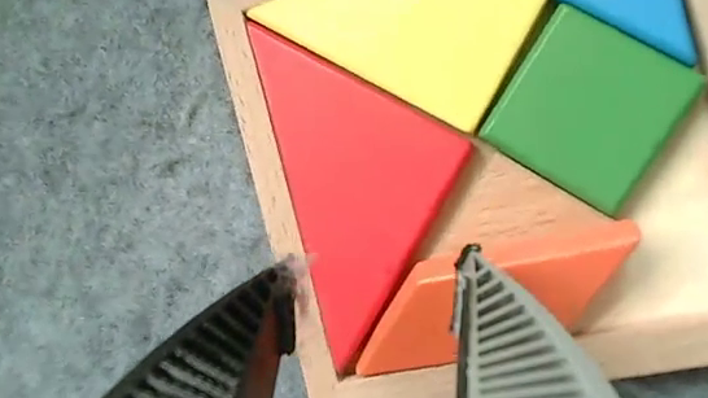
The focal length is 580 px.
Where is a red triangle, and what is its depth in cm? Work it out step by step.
Position in the image: (361, 178)
Edge pixels: (291, 197), (472, 150)
Apparent span = √((472 - 291)² + (197 - 150)²) = 187 px
Real span ≈ 4.8 cm
Distance from the camera = focal length × real span / apparent span = 580 × 4.8 / 187 = 14.9 cm
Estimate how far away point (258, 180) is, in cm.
16.0
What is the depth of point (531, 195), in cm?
13.8
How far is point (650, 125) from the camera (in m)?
0.13
